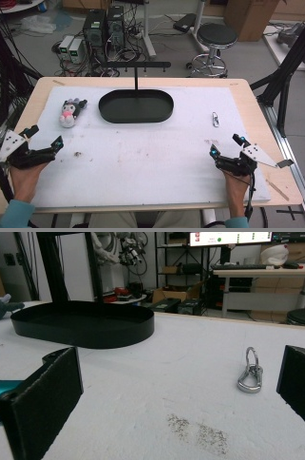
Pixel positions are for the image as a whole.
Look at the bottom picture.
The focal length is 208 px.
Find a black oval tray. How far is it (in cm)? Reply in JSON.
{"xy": [83, 321], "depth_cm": 44.4}
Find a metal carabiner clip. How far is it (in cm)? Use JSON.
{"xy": [251, 372], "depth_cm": 24.0}
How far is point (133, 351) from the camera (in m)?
0.31
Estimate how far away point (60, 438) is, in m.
0.17
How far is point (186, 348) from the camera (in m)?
0.31
